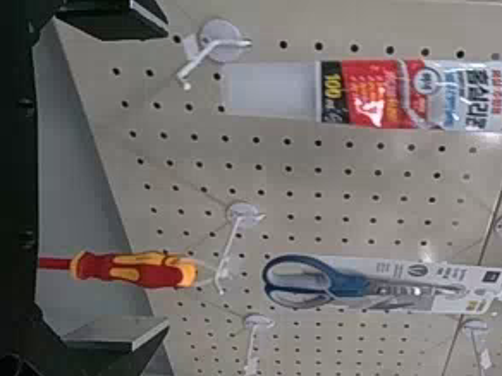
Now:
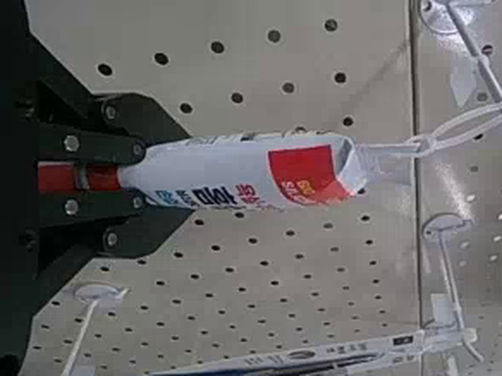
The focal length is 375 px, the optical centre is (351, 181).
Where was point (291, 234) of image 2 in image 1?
[404, 199]
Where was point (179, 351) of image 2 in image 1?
hidden
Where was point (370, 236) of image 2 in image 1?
[458, 217]
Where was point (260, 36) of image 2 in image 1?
[452, 52]
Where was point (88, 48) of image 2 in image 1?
[352, 33]
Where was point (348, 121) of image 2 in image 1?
hidden
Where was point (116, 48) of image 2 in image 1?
[367, 37]
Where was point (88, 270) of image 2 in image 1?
[250, 190]
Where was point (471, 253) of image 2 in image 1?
out of view
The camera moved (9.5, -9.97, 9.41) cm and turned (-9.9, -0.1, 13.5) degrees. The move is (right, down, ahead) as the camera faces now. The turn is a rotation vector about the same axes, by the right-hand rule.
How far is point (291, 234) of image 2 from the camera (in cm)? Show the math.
In image 1: (404, 199)
Lens distortion: small
Without the rotation = (404, 199) rotated by (9.9, 0.1, -13.5) degrees = (400, 121)
Parallax in y = 121 - 234 = -113 px
Pixels from centre = 121 - 181 = -60 px
Depth = (focal length × move down - pixels from centre × move ahead) / parallax = (375 × (-9.97) - (-60) × 9.41) / (-113) = (-3738.75 - (-564.6)) / (-113) = -3174.15 / (-113) = 28.1 cm
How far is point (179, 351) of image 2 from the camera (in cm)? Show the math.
In image 1: hidden, so can't triangulate
Estimated depth ≈ 37.5 cm
